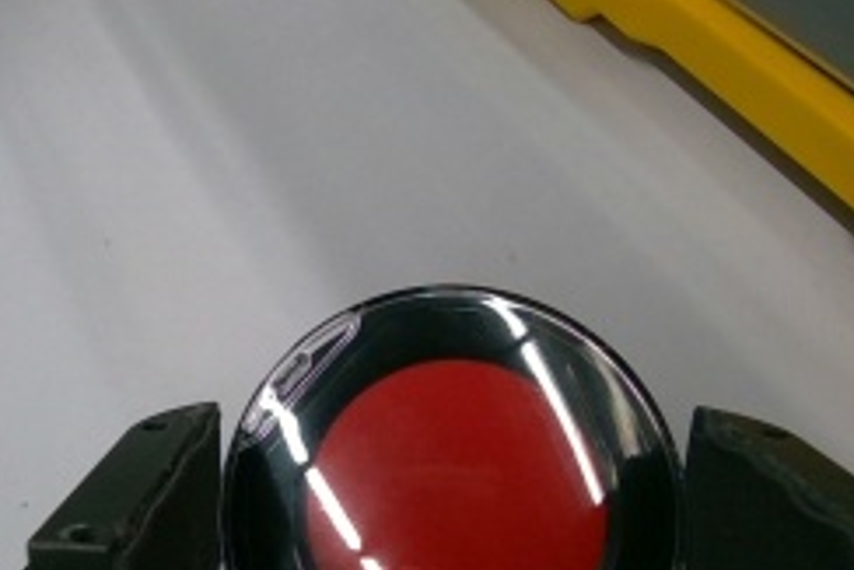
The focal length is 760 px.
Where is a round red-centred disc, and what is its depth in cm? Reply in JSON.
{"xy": [453, 487], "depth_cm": 8.5}
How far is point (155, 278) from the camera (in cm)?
19.3
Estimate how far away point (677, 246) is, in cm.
18.9
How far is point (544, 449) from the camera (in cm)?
8.6
